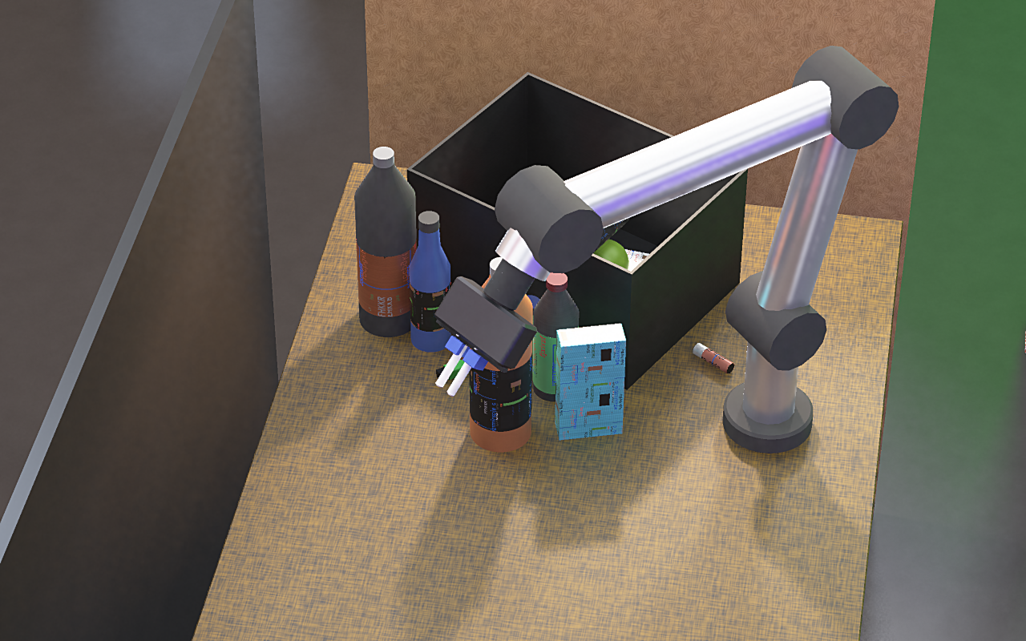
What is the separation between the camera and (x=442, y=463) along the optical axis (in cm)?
410.4

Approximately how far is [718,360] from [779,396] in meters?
0.19

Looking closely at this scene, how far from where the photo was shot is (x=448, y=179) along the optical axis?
4359mm

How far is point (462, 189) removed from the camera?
4408mm

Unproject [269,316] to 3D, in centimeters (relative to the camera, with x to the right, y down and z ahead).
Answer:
(-40.6, -0.7, 485.0)

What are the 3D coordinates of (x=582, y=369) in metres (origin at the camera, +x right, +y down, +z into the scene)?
(0.097, 0.069, 4.057)

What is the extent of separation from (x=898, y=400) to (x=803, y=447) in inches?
52.17

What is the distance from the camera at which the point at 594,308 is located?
4166 millimetres

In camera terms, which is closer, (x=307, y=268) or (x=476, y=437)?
(x=476, y=437)

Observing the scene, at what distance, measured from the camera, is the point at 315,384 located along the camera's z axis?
422.8 cm

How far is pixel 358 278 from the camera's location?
4270 millimetres

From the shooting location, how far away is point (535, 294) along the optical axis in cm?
423.0

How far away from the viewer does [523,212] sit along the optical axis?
3.67 m

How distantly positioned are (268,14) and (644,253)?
85.25 inches

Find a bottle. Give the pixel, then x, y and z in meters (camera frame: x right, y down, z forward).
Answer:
(547, 322), at (0.049, 0.003, 4.108)

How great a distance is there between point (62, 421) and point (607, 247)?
978mm

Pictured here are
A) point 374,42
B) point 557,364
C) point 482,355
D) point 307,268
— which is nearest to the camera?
point 482,355

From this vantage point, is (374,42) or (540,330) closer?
(540,330)
